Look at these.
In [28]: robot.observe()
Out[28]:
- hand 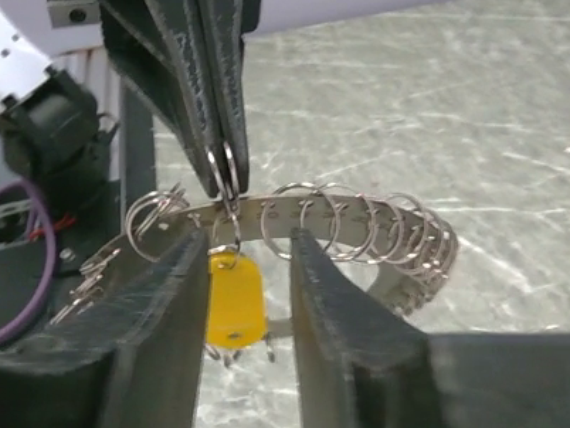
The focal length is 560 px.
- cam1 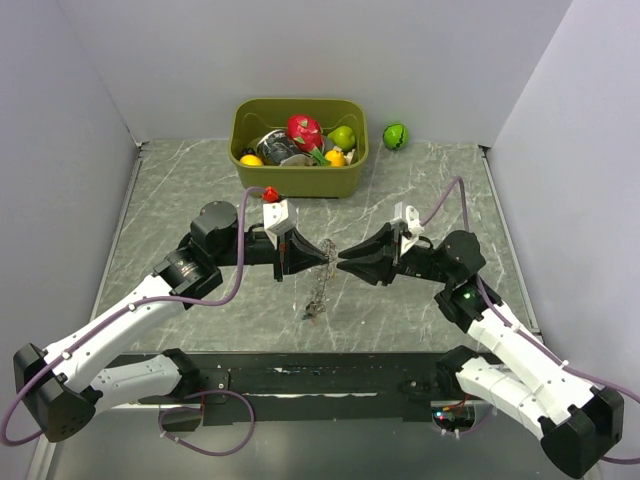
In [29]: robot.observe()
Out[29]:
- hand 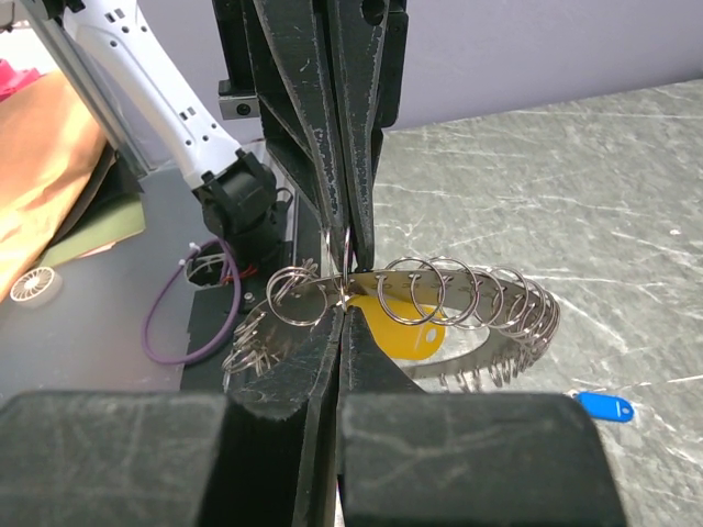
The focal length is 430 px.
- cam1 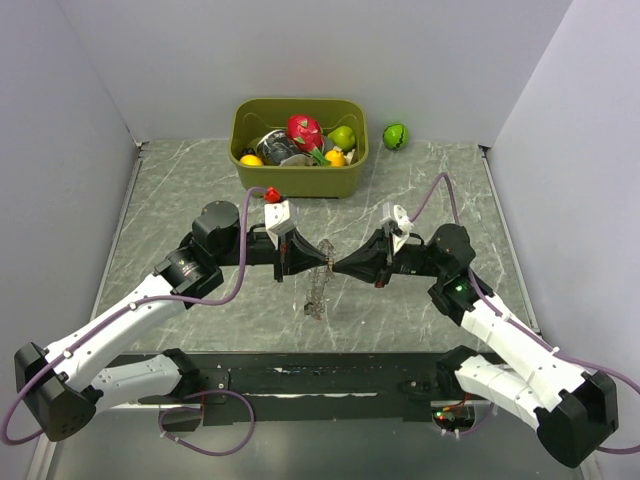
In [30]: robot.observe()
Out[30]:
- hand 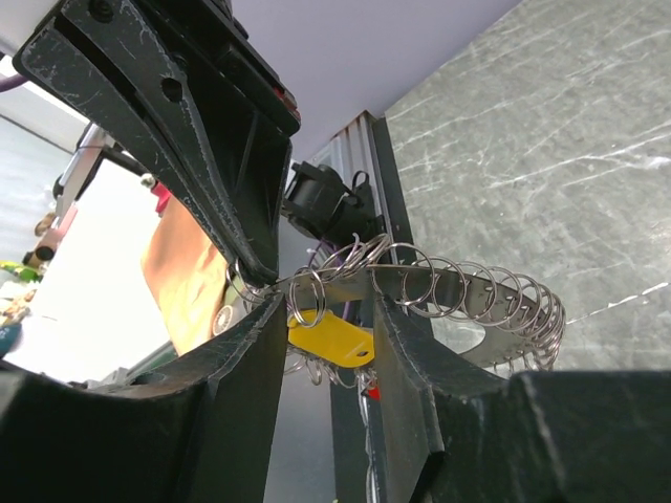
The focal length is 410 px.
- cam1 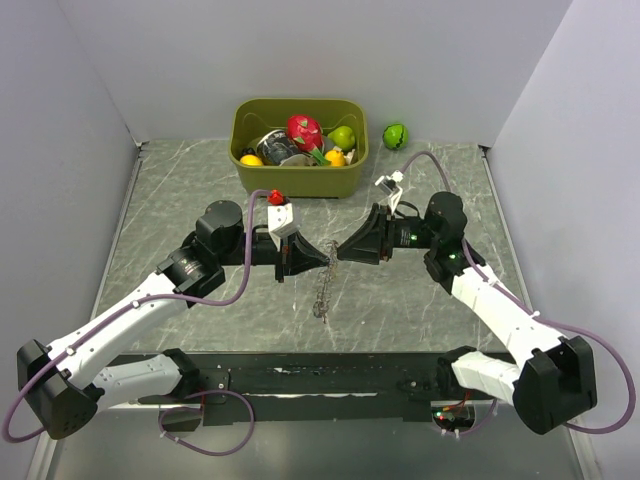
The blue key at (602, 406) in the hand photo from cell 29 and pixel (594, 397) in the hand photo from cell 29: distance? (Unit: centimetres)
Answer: 1
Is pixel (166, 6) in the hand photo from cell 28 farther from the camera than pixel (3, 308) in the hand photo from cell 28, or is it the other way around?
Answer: pixel (3, 308) in the hand photo from cell 28
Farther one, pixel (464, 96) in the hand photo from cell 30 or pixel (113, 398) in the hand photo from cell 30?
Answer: pixel (464, 96) in the hand photo from cell 30
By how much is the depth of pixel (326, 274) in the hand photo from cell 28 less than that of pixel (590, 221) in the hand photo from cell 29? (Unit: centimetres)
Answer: 43
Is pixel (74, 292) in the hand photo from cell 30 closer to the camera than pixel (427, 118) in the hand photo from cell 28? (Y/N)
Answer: N
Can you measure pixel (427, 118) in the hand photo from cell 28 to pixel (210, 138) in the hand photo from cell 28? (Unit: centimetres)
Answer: 52
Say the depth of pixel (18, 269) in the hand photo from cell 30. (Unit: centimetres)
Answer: 218
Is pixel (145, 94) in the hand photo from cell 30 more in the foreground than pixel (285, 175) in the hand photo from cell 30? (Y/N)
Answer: Y
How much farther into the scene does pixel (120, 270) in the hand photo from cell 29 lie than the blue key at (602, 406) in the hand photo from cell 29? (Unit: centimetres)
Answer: 23
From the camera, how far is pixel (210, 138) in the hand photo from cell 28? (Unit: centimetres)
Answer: 16
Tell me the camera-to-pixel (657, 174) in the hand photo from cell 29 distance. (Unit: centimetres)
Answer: 58
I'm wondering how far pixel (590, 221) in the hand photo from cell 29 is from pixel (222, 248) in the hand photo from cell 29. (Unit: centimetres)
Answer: 49
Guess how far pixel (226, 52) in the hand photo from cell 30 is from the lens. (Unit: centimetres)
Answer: 17
